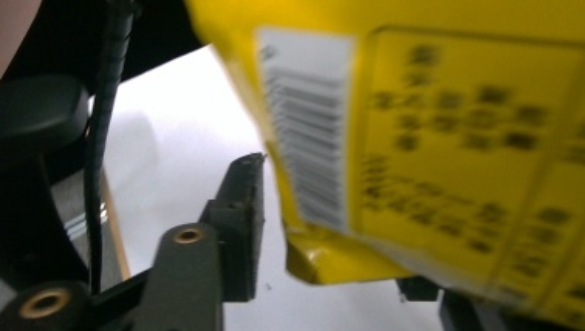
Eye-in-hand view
How much farther point x=144, y=101 is than point x=225, y=163 from the camera: 8 cm.
In camera coordinates, point x=50, y=141 has a depth of 23 cm.
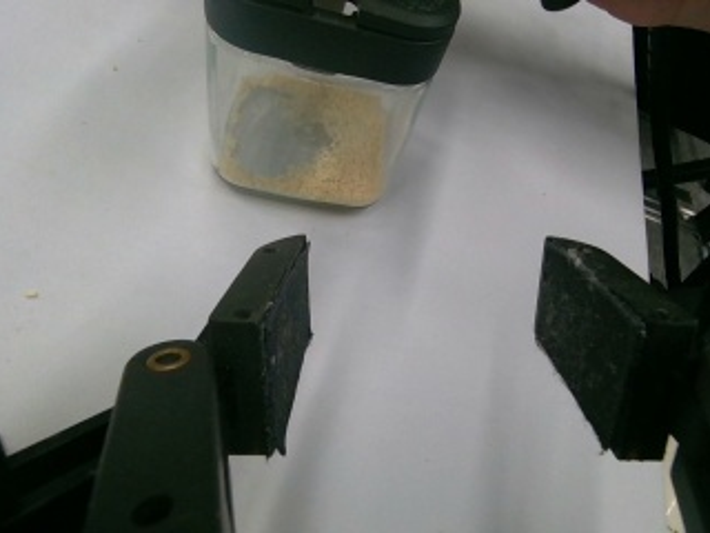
In camera coordinates, point x=325, y=407 has a depth of 16 cm.
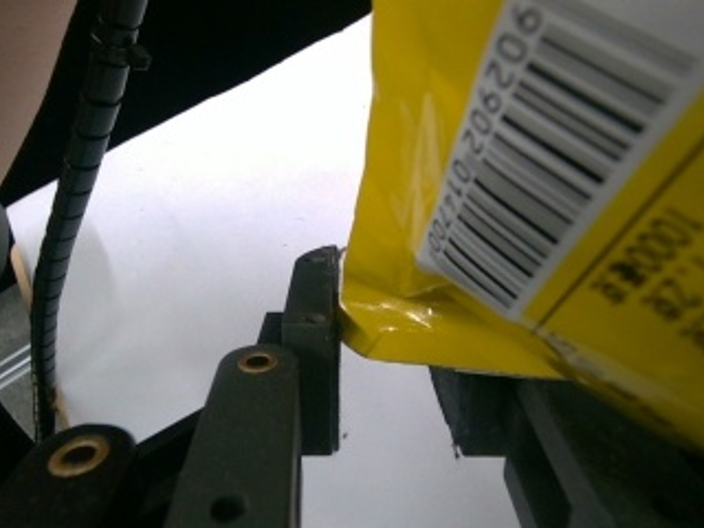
In camera coordinates, point x=188, y=170 has a depth of 35 cm.
